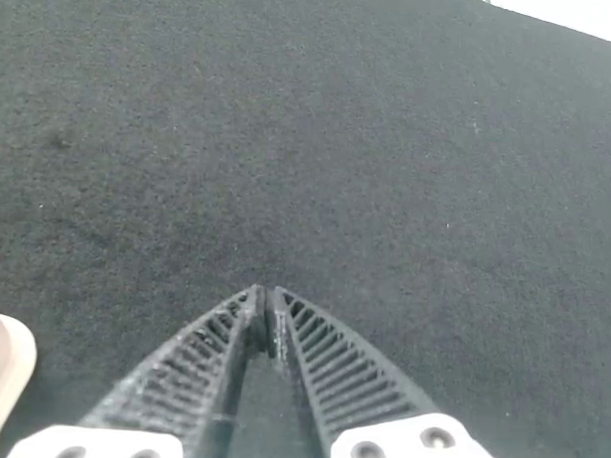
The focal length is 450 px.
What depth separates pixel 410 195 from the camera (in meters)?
0.27

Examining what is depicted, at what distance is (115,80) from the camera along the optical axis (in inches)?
10.28

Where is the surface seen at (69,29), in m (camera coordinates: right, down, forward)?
(-0.144, -0.122, 0.273)

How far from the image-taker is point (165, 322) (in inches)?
7.98

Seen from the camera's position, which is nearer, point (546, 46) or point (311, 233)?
point (311, 233)

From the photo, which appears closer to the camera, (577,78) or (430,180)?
(430,180)

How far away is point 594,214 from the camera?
29.8 cm

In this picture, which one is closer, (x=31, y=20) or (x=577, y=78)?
(x=31, y=20)

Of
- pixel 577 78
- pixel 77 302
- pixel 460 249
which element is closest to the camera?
pixel 77 302

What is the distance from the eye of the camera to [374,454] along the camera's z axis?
2.97 inches

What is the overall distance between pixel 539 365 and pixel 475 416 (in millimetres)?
53

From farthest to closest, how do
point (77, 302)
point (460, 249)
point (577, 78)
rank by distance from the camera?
point (577, 78) > point (460, 249) > point (77, 302)

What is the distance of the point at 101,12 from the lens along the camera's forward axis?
28.4 centimetres

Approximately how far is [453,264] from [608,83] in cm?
24.4

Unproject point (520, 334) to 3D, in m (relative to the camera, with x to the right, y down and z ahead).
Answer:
(0.114, 0.056, 0.243)

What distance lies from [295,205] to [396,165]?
2.86 inches

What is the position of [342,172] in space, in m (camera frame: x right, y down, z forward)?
(0.022, -0.033, 0.264)

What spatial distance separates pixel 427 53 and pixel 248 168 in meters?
0.18

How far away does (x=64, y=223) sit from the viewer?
21.4 centimetres

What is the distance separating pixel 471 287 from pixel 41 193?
0.746ft

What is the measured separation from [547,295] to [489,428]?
0.09 metres

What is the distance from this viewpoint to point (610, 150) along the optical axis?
0.33 meters

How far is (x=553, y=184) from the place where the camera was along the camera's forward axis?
30.2 centimetres
